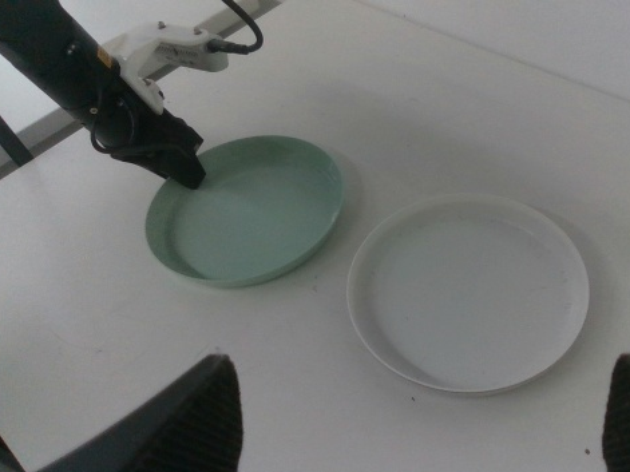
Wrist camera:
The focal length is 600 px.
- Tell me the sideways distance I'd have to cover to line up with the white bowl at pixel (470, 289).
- 5.7 cm to the right
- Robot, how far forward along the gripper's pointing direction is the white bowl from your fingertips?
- approx. 34.7 cm
